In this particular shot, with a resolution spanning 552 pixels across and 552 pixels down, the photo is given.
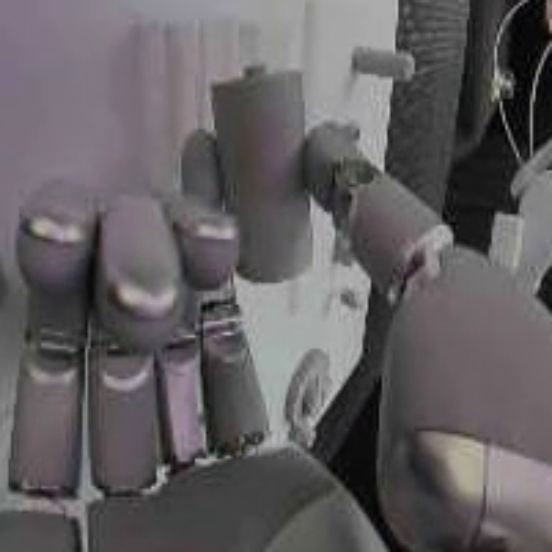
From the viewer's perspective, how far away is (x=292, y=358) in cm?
30.5

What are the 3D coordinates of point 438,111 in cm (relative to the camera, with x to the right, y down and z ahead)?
(24.8, -19.7, 50.5)

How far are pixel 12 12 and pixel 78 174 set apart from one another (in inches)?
2.01

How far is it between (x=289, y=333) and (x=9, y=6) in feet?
0.810

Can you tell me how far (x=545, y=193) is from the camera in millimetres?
325

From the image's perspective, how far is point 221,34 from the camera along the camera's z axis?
15.2cm

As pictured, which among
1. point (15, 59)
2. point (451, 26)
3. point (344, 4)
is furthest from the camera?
point (451, 26)

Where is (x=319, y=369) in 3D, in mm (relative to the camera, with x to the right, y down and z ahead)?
(39, 67, 323)

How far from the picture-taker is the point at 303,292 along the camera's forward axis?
285 mm

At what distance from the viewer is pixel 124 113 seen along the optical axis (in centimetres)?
12.7

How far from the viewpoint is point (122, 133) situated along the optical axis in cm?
12.9

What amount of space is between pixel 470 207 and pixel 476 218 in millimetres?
85

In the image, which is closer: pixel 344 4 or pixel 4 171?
pixel 4 171

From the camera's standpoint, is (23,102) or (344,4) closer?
(23,102)

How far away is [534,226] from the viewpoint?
1.101 feet

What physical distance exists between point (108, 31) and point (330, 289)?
0.256 metres

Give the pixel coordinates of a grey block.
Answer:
[262, 168]

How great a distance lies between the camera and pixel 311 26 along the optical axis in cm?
19.9
